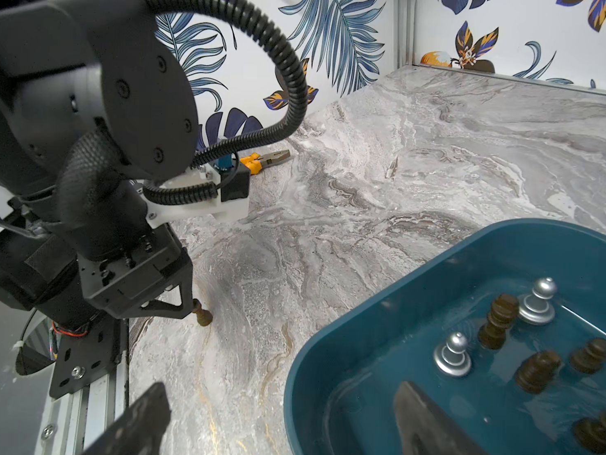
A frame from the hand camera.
Distance from the fingertips to the silver pawn at x=453, y=361: seven inches.
